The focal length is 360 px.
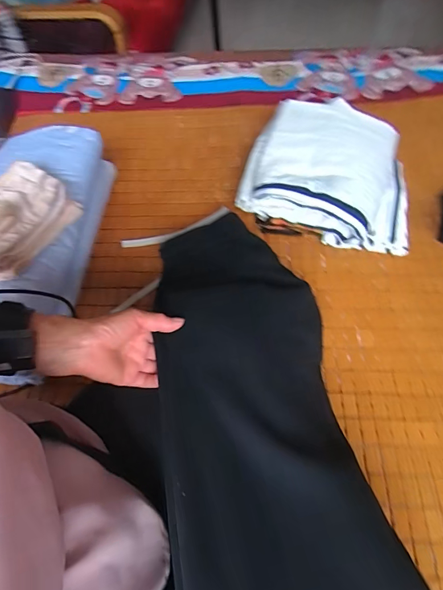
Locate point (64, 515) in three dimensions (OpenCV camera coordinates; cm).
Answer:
(-10.9, 15.3, 24.6)

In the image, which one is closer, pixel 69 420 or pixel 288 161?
pixel 69 420

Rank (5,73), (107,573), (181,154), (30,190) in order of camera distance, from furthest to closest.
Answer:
(5,73) > (181,154) > (30,190) > (107,573)

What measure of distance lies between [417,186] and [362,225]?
24.0cm

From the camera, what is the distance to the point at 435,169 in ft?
2.419

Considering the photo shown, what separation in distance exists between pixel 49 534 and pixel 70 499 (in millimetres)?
49

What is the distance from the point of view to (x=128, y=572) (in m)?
0.277

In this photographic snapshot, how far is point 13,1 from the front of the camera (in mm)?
1522

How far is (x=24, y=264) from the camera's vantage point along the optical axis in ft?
1.685

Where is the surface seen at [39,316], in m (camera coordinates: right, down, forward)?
(-0.173, 0.021, 0.339)

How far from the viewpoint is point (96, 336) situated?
0.350 metres

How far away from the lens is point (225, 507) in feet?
1.018

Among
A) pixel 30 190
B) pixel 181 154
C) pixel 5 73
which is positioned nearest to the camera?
pixel 30 190

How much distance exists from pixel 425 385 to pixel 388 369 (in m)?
0.053

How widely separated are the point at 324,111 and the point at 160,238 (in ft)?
1.317

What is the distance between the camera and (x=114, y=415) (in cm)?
41.6

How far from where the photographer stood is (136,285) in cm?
64.0

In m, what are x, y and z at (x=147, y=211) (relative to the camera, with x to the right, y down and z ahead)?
(-0.154, -0.175, 0.741)

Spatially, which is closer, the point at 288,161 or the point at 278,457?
the point at 278,457

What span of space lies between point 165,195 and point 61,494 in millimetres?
617

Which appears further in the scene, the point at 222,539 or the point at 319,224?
the point at 319,224

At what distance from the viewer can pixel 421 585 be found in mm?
300

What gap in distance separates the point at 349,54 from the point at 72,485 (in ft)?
3.745
